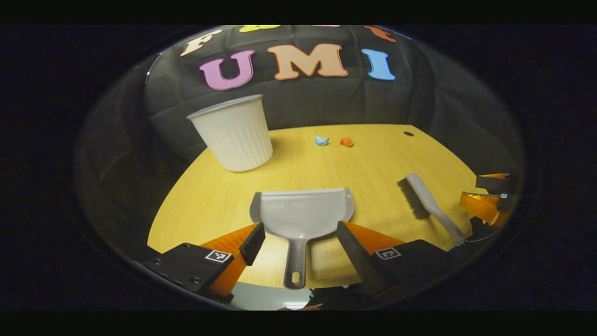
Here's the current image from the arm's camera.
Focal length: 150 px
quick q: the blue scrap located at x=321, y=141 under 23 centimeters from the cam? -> no
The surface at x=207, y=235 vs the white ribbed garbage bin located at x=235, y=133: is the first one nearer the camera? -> yes
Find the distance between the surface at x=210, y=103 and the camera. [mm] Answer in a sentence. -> Seen from the camera, the surface at x=210, y=103 lies at a depth of 455 millimeters.
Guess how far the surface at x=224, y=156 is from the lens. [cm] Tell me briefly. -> The surface at x=224, y=156 is at a depth of 32.7 centimeters.
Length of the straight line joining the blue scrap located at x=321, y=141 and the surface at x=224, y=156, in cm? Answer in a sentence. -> Measured in 3D, the distance from the blue scrap located at x=321, y=141 to the surface at x=224, y=156 is 28.4 centimeters.
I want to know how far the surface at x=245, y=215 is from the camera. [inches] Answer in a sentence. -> The surface at x=245, y=215 lies at roughly 9.9 inches from the camera.
